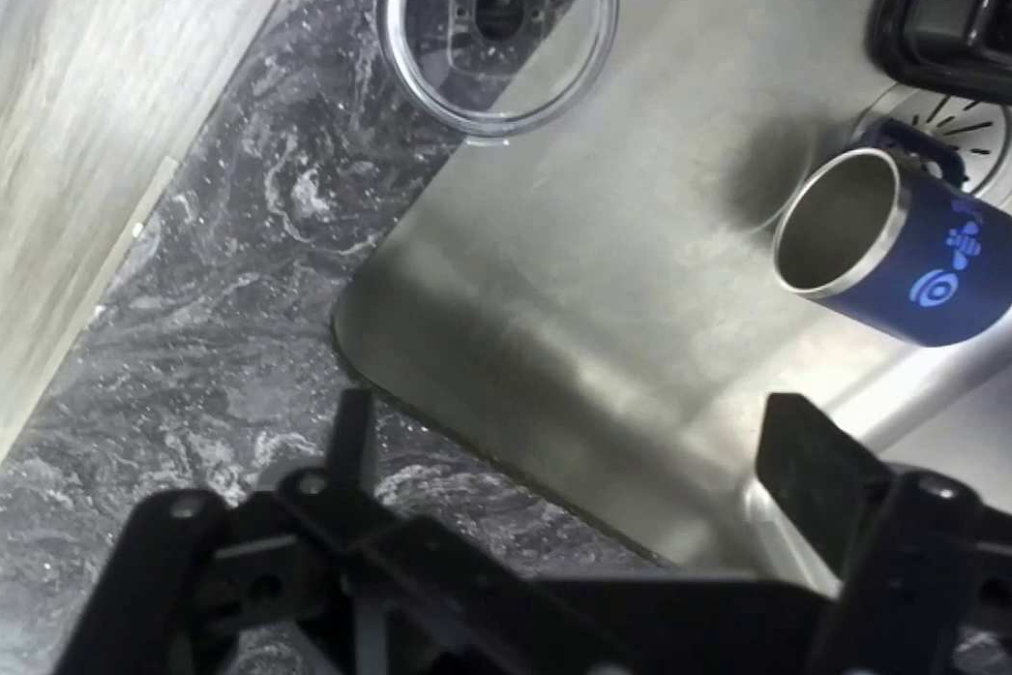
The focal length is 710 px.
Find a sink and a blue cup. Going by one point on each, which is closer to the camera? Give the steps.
Sink: at (595, 297), depth ≈ 48.7 cm
Blue cup: at (934, 260), depth ≈ 38.7 cm
Comparison: 38.7 < 48.7
Answer: blue cup
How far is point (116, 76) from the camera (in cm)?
104.0
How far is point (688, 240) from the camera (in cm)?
46.5
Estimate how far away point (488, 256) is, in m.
0.469
